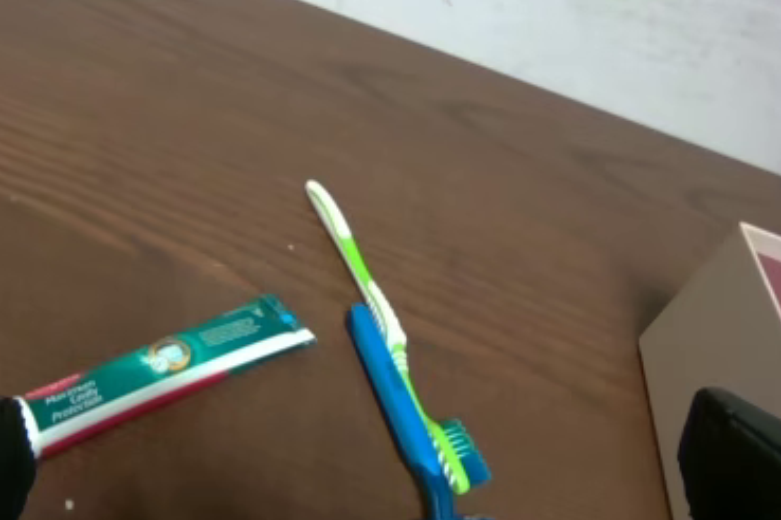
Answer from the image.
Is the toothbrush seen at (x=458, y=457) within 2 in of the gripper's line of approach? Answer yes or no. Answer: No
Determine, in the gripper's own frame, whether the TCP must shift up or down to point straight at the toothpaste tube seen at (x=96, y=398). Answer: down
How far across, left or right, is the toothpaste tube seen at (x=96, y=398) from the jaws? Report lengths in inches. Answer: left: 3
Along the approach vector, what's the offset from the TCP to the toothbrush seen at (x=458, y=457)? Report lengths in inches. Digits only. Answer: 5
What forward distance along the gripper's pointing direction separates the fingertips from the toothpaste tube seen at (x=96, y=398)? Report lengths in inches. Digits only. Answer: 4
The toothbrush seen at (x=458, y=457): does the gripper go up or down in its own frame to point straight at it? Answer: down
